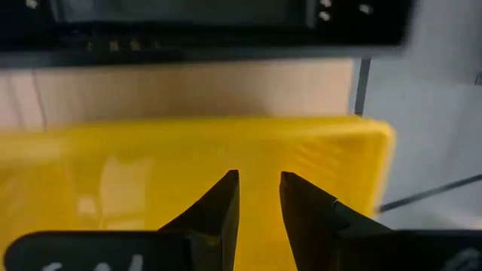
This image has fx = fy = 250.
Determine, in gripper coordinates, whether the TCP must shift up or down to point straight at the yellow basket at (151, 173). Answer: down
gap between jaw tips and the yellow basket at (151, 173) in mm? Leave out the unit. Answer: 100
